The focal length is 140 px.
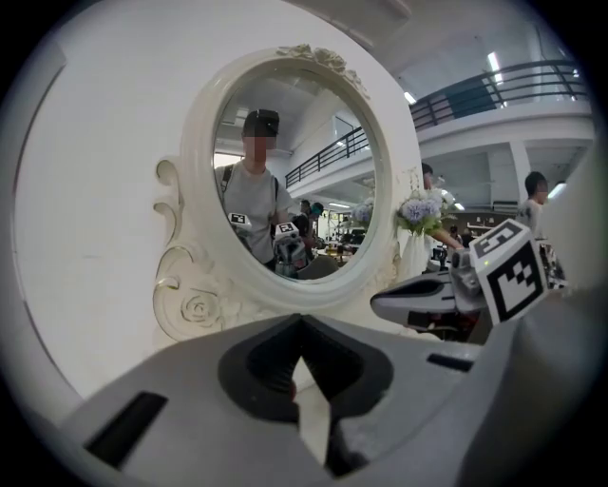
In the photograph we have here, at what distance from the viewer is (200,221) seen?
0.178 meters

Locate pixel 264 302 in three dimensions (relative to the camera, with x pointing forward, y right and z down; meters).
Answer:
(0.247, -0.069, 0.107)

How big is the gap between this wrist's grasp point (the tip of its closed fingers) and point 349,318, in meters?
0.292

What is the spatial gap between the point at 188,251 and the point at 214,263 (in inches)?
1.66

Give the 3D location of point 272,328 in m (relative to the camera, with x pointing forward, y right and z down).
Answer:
(0.077, -0.018, 0.050)

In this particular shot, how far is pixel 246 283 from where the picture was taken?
0.715 ft

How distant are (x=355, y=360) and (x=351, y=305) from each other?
34.5 centimetres

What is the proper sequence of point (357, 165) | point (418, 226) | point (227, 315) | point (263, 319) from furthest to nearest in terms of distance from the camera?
1. point (357, 165)
2. point (418, 226)
3. point (263, 319)
4. point (227, 315)

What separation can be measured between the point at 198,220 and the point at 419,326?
11.94 inches

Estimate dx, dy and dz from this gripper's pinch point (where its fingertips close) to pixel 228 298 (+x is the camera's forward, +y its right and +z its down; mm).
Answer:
(107, -132, 37)

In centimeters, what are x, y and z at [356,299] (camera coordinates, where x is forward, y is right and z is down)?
(36.4, 14.8, 15.0)

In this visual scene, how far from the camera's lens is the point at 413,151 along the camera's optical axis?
0.508 metres

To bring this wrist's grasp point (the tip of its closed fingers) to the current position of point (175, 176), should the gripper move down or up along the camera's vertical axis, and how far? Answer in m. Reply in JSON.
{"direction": "up", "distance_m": 0.149}

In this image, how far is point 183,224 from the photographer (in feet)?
0.570

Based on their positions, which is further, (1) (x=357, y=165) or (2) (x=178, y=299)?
(1) (x=357, y=165)

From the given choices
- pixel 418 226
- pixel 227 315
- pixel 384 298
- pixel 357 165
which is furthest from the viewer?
pixel 357 165

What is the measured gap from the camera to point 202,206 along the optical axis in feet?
0.577

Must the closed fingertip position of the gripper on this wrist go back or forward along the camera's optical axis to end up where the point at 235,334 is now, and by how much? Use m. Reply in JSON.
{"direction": "back", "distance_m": 0.045}

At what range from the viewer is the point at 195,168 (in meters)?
0.163

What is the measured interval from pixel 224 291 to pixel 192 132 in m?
0.256

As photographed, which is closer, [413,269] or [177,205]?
[177,205]

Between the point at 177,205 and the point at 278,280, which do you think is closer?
the point at 177,205

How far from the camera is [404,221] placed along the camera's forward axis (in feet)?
1.192

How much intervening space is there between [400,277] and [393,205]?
22.5cm

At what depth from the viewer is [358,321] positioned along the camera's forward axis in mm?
326

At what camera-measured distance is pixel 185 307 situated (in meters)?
0.171
